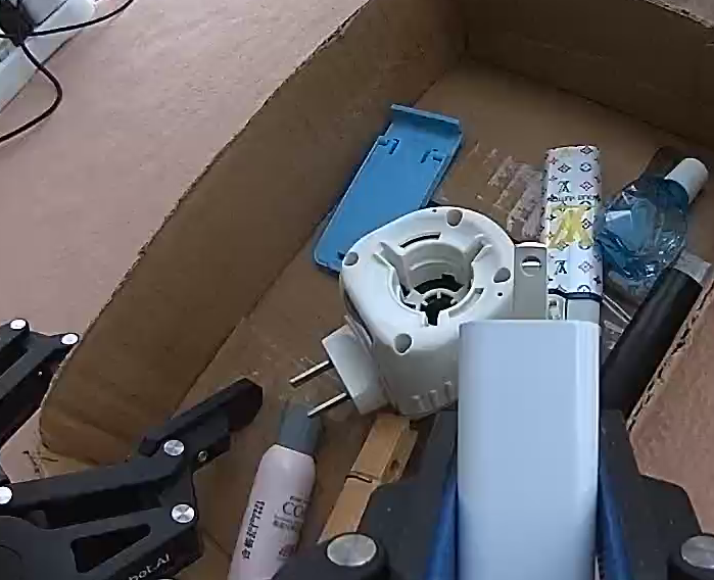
the spot at pixel (35,131) camera distance:
0.426 meters
the spot at pixel (355,49) distance from lens:
0.250 meters
the spot at pixel (58,139) depth value:
0.405 meters
the spot at pixel (169,18) z distance from camera:
0.424 meters
lens-to-spot at pixel (618,36) distance:
0.216 meters
the spot at pixel (289,18) camera depth:
0.367 meters
measured depth of the spot at pixel (664,532):
0.076 meters
range the spot at pixel (618,36) to the spot at pixel (35,131):
0.408 meters
